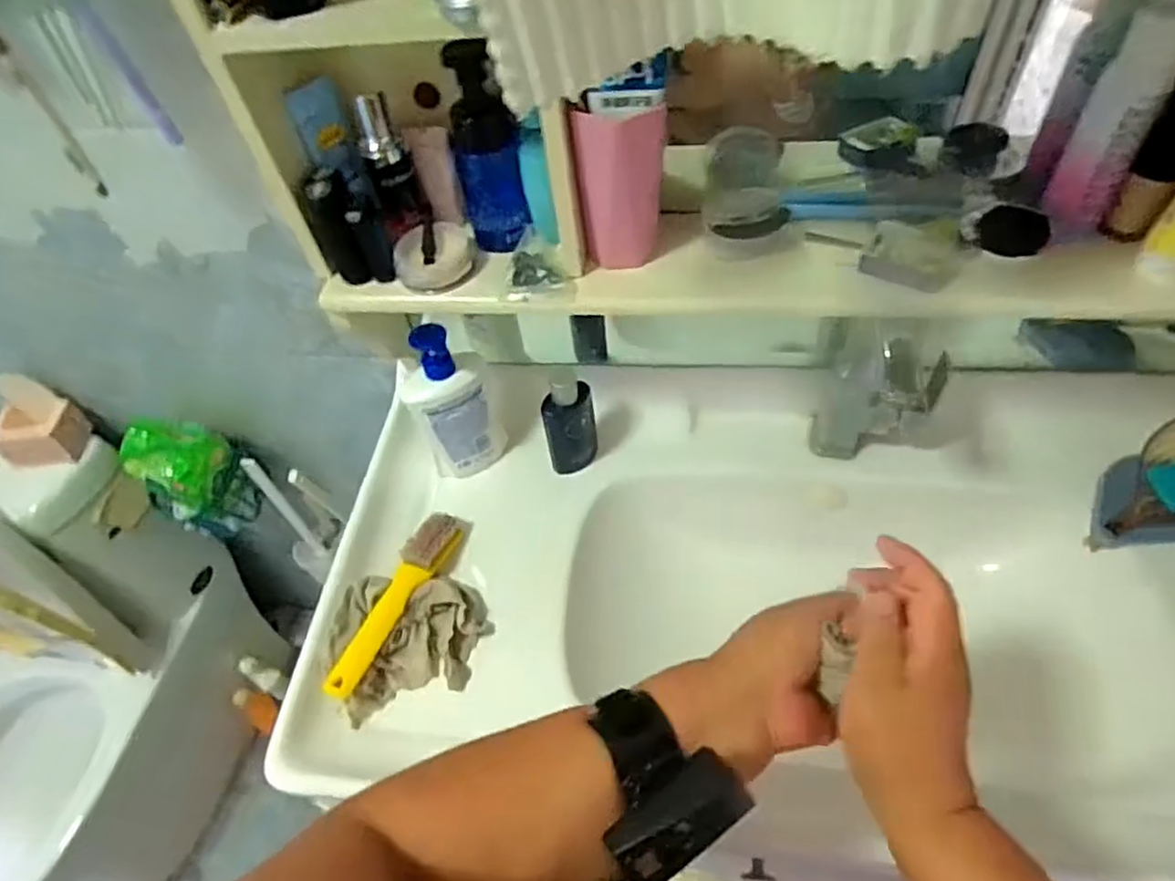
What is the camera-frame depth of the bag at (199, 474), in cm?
98.8
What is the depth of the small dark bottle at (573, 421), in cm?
73.7
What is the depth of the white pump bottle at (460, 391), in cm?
72.9
